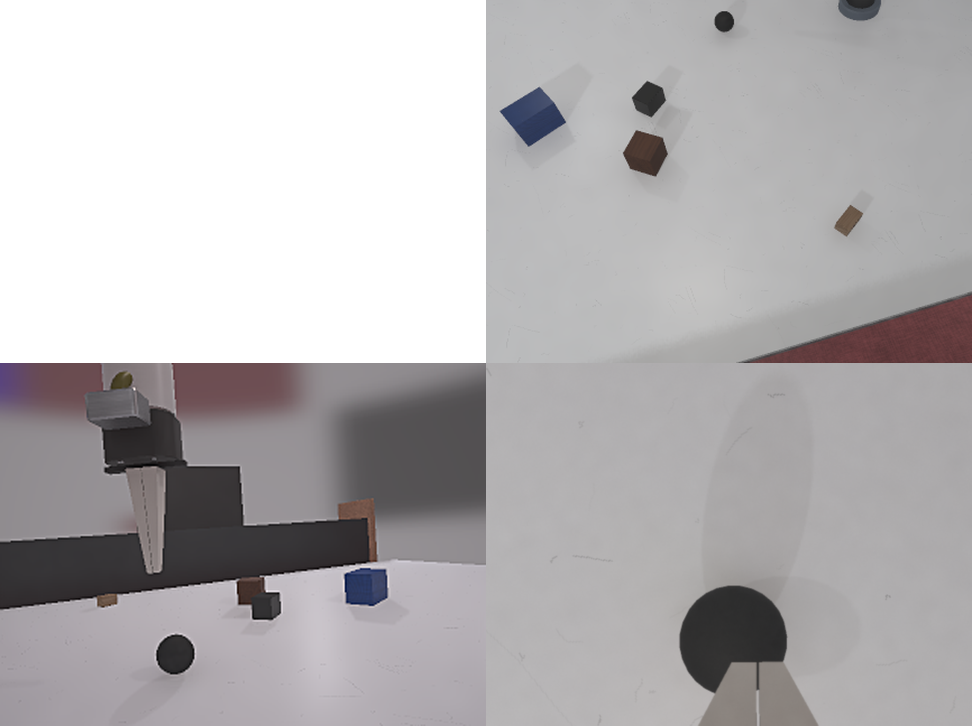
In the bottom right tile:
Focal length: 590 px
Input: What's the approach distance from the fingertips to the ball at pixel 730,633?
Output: 0.076 m
